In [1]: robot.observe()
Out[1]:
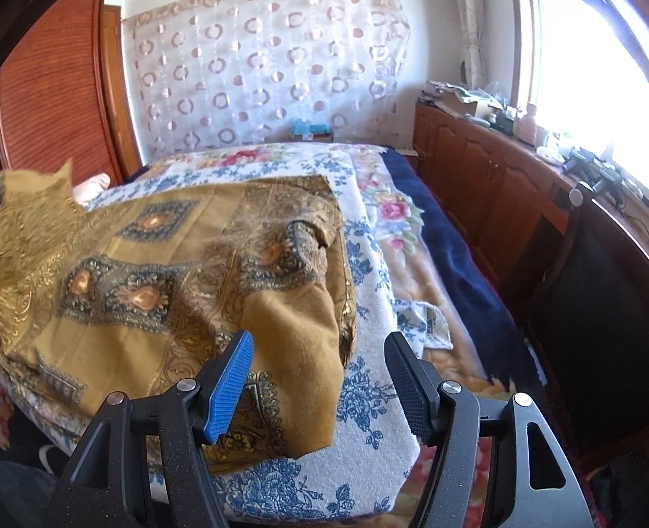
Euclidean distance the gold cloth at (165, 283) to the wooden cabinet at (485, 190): 1426 mm
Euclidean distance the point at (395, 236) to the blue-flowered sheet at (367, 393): 617 mm
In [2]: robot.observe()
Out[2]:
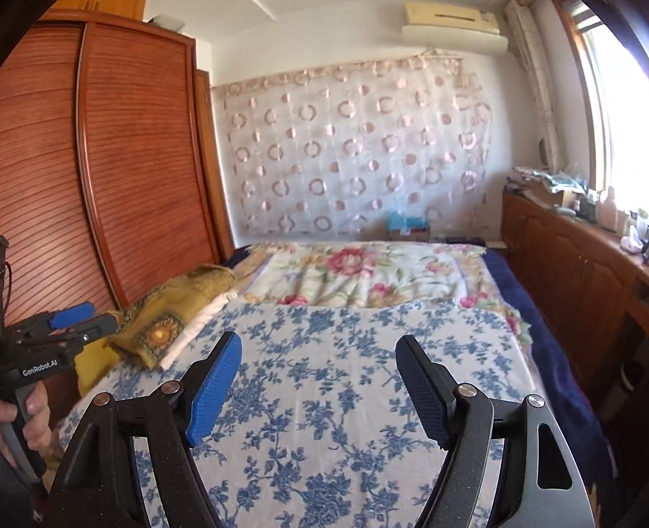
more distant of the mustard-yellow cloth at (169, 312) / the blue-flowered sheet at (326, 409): the mustard-yellow cloth
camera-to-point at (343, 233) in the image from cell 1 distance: 261 mm
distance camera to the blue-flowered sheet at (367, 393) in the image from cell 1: 145 mm
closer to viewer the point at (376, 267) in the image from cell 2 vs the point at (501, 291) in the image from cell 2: the point at (501, 291) in the image from cell 2
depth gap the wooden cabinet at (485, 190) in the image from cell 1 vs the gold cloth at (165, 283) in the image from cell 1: 940 mm
